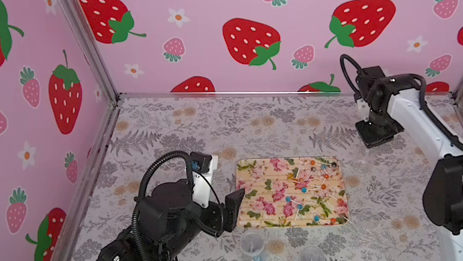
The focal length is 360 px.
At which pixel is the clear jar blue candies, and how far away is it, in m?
(254, 252), 0.794 m
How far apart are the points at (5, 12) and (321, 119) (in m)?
0.858
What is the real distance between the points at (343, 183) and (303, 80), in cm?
39.9
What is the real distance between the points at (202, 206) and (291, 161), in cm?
47.2
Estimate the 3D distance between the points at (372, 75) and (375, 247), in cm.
42.3
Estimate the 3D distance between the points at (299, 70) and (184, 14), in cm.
39.5
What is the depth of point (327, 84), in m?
1.253
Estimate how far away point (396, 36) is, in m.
1.107
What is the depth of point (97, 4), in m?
1.011
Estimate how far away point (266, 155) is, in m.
1.088
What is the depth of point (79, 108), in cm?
107.5
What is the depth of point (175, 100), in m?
1.233
